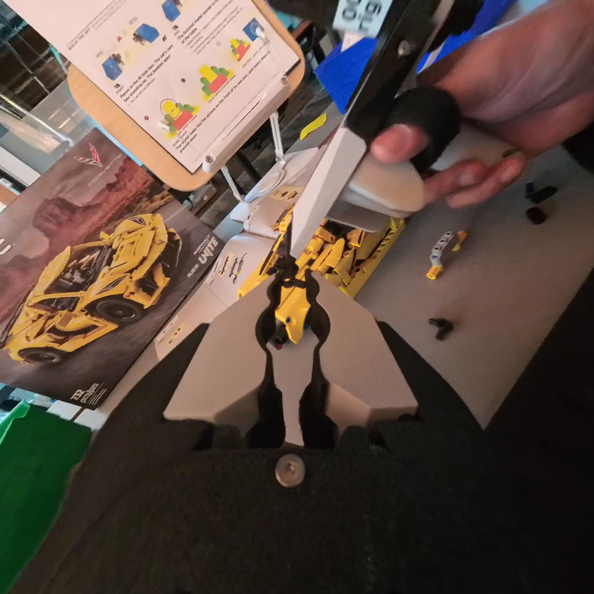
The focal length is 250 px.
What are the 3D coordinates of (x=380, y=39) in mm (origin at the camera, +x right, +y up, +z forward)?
(41, 128, 124)

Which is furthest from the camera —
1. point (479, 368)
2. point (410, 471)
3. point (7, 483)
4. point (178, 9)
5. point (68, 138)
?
point (68, 138)

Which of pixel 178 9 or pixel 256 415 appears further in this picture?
pixel 178 9

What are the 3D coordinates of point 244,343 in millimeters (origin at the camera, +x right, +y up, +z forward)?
(-18, -16, 85)

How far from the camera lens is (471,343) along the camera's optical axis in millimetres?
165

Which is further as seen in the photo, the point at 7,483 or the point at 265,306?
the point at 7,483

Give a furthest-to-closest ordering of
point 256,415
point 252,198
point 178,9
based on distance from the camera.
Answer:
1. point 252,198
2. point 178,9
3. point 256,415

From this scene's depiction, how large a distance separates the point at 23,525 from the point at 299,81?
0.720 meters

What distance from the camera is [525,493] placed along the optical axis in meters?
0.104

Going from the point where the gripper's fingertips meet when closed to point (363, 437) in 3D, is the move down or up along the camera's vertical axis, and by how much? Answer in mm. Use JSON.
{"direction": "down", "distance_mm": 47}

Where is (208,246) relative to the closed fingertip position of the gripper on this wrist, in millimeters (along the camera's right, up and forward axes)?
(-178, 88, 347)

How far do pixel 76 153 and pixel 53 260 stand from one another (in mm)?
162

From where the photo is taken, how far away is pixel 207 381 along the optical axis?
7.2 cm

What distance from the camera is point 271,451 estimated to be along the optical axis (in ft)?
0.173

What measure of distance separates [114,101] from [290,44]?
0.309 metres

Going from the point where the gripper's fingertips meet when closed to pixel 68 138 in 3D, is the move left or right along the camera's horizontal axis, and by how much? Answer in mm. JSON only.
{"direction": "left", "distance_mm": 3081}

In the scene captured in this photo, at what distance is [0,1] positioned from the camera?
2.779 m

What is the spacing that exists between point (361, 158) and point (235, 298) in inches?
11.03

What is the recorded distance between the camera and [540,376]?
0.409 ft

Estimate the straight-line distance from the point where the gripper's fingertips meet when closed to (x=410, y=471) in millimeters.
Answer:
116

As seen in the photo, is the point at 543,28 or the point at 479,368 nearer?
the point at 543,28

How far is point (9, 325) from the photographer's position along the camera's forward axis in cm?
35.5

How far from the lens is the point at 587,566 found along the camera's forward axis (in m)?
0.085

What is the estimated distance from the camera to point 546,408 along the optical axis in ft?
0.377

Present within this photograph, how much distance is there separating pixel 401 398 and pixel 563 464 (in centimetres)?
9.7

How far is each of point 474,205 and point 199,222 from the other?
0.437m

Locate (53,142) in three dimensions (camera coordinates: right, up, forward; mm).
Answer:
(-3113, 1976, 3181)
